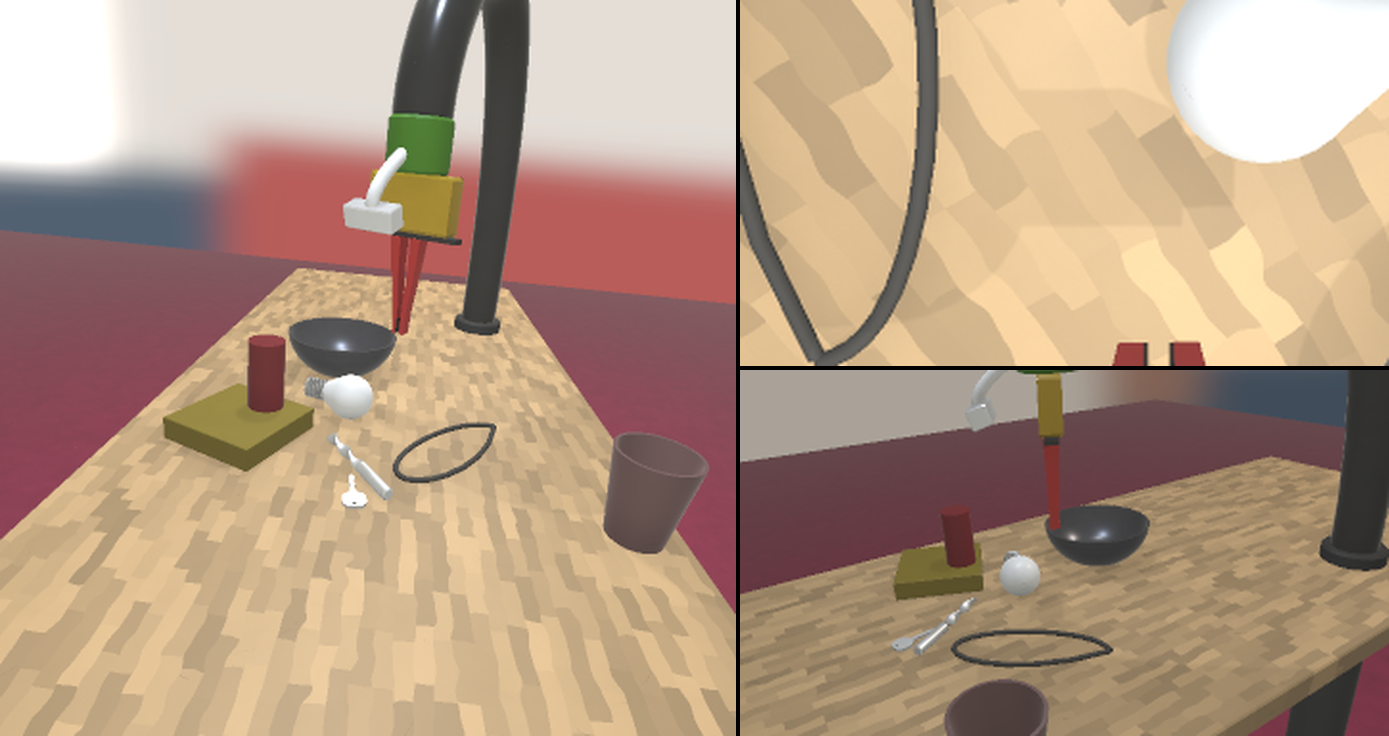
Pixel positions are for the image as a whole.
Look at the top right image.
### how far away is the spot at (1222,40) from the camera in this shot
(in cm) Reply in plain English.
Seen from the camera, the spot at (1222,40) lies at a depth of 17.7 centimeters.

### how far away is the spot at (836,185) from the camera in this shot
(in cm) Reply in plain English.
Seen from the camera, the spot at (836,185) lies at a depth of 25.2 centimeters.

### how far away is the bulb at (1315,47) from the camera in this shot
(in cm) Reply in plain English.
Seen from the camera, the bulb at (1315,47) lies at a depth of 17.1 centimeters.

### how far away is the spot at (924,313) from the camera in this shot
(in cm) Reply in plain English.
Seen from the camera, the spot at (924,313) lies at a depth of 26.1 centimeters.

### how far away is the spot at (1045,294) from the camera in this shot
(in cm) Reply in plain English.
Seen from the camera, the spot at (1045,294) lies at a depth of 25.3 centimeters.

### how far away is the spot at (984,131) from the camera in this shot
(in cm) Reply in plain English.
Seen from the camera, the spot at (984,131) lies at a depth of 24.1 centimeters.

